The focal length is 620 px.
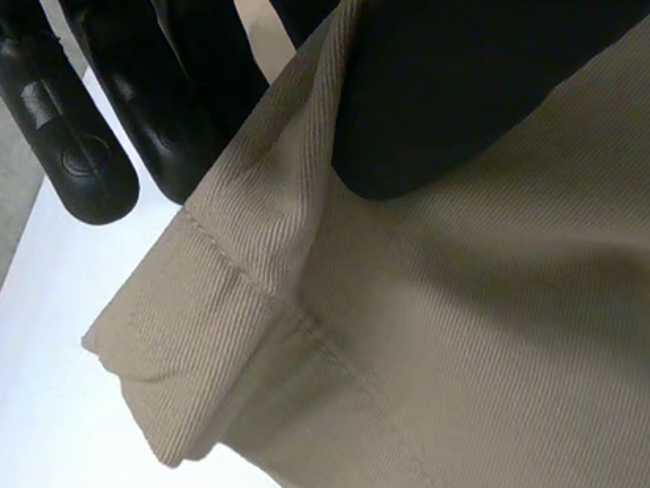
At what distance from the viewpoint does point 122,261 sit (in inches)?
18.46

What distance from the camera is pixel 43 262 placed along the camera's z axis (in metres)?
0.588

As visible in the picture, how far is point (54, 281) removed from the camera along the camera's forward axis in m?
0.553

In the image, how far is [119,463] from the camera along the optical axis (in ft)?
1.254

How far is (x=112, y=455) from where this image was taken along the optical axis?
39.1cm

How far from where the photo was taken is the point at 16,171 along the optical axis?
2.099 feet

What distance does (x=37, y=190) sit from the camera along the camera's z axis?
0.657m

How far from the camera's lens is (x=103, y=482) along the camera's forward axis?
0.389m

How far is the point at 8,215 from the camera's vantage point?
25.34 inches
